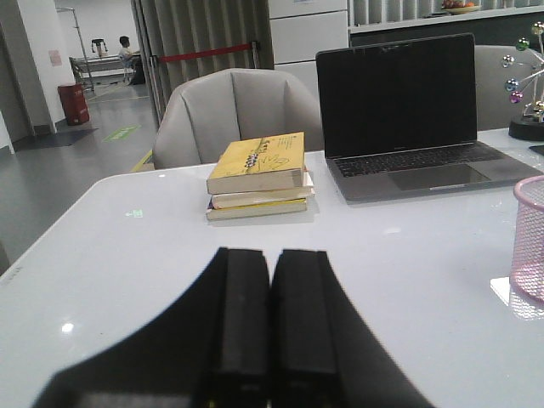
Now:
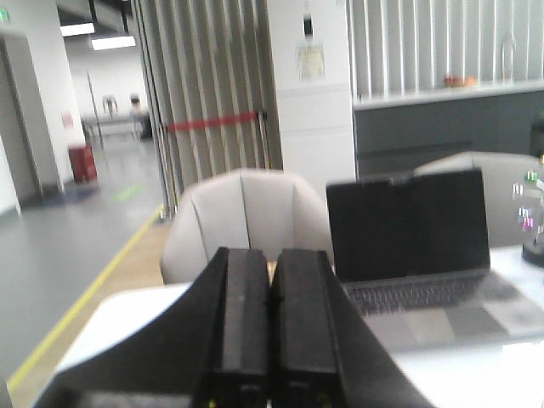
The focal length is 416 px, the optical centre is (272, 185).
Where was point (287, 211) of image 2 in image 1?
[279, 107]
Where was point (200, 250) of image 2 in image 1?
[192, 147]
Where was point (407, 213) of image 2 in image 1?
[397, 84]
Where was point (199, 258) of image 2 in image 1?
[191, 155]
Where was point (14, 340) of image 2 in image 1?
[16, 261]
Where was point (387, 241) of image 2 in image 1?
[375, 114]
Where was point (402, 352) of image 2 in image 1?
[385, 199]
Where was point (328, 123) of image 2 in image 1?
hidden
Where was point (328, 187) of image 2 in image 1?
[317, 57]
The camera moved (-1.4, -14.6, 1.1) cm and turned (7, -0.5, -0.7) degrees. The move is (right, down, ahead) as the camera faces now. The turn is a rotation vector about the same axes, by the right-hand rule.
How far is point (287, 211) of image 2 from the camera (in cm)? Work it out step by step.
In image 1: (279, 107)
Lens distortion: small
Corrected for the turn = (279, 107) rotated by (-7, 0.5, 0.7) degrees = (283, 159)
Shift in y = 159 - 211 = -52 px
Pixels from centre = 159 - 185 = -26 px
Depth = (focal length × move down - pixels from centre × move ahead) / shift = (416 × (-14.6) - (-26) × 1.1) / (-52) = (-6073.6 - (-28.6)) / (-52) = -6045 / (-52) = 116.2 cm
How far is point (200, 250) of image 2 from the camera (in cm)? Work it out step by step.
In image 1: (192, 147)
Lens distortion: small
Corrected for the turn = (192, 147) rotated by (-7, 0.5, 0.7) degrees = (196, 197)
Shift in y = 197 - 250 = -53 px
Pixels from centre = 197 - 185 = 12 px
Depth = (focal length × move down - pixels from centre × move ahead) / shift = (416 × (-14.6) - 12 × 1.1) / (-53) = (-6073.6 - 13.2) / (-53) = -6086.8 / (-53) = 114.8 cm
